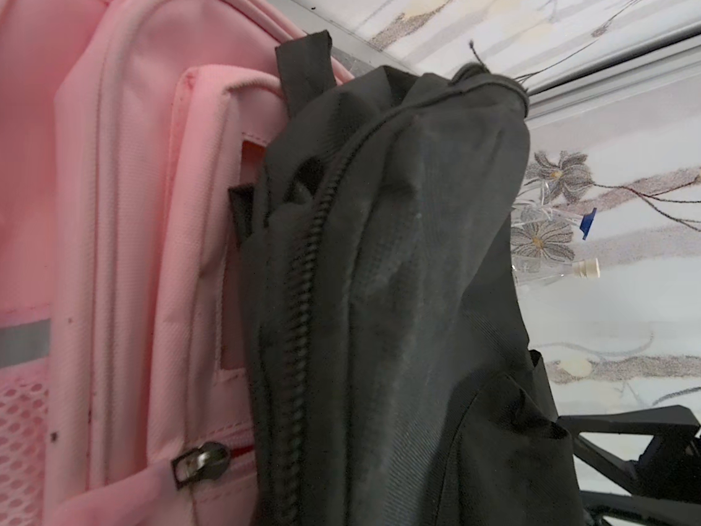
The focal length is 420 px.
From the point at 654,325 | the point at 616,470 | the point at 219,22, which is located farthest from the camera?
the point at 654,325

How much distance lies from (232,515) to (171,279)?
0.07 metres

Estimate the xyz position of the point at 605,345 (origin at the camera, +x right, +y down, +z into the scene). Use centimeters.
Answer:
(40.7, 12.3, 69.4)

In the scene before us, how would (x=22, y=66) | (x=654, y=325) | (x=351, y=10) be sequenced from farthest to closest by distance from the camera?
(x=654, y=325)
(x=351, y=10)
(x=22, y=66)

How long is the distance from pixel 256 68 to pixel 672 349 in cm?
74.0

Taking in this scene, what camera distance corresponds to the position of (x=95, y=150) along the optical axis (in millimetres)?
98

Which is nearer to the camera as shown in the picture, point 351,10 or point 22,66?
point 22,66

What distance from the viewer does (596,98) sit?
0.65 m

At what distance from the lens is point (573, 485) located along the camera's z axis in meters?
0.22

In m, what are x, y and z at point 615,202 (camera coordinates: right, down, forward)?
(0.407, -0.089, 0.661)

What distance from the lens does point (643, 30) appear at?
54.6cm

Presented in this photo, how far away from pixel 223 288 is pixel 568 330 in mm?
725

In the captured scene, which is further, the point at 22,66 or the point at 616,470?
the point at 616,470

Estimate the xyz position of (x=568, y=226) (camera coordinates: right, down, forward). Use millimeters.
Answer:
(354, -56, 696)

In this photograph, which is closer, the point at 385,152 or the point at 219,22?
the point at 385,152

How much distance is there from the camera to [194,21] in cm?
12.1

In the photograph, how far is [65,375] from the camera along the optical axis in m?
0.09

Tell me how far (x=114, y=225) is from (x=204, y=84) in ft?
0.16

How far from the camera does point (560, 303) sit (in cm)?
72.2

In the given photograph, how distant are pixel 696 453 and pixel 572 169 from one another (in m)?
0.51

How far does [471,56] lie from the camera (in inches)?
19.62

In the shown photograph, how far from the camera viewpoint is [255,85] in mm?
130

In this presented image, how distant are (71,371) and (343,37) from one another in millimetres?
345
